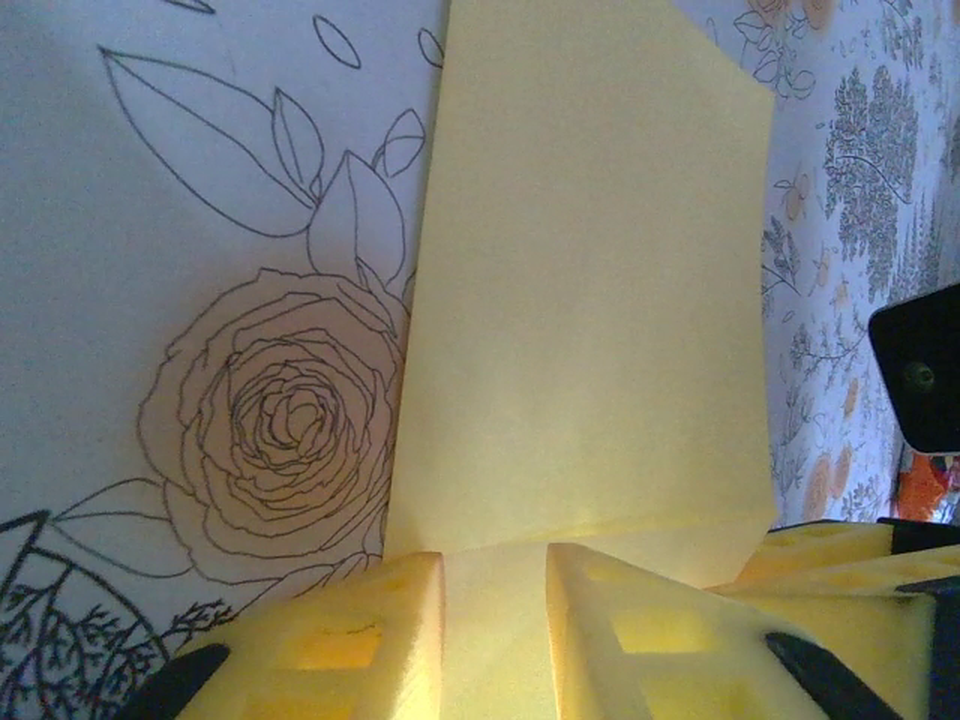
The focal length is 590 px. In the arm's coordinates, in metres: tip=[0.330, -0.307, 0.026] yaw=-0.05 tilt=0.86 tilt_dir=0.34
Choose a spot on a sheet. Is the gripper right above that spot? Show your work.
Sheet: pixel (587, 300)
Spot straight below the gripper: (459, 557)
Gap right in the picture ≈ 0.034 m
Gap up in the picture ≈ 0.042 m
Picture right, in the arm's axes = (cos(yaw), sin(yaw)) = (cos(-0.05), sin(-0.05)) = (0.999, -0.050)
Picture up, in the arm's axes = (-sin(yaw), cos(yaw)) = (0.050, 0.999)
Move = gap right × picture right + gap up × picture up = 0.034 × (0.999, -0.050) + 0.042 × (0.050, 0.999) = (0.036, 0.040) m
Target = tip + move = (0.330, -0.307) + (0.036, 0.040) = (0.366, -0.267) m
Distance to move = √(0.036² + 0.040²) = 0.054 m
Lined up (within 0.02 m)? 0.054 ≥ 0.02, so no
